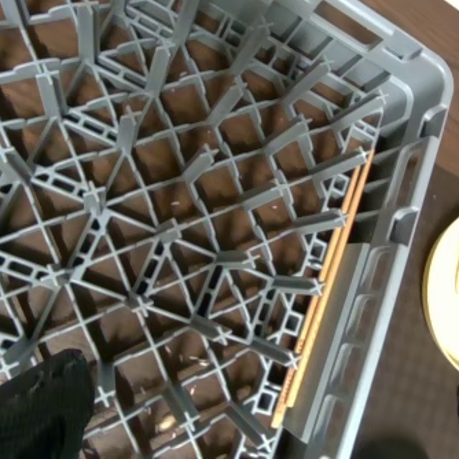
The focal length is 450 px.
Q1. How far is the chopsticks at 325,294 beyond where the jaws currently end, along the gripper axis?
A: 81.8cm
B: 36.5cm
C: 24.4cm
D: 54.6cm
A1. C

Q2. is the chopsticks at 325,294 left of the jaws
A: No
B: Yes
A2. A

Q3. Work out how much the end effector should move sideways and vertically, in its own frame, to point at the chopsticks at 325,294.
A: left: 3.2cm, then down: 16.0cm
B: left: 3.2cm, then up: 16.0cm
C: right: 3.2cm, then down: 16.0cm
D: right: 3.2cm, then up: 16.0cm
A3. C

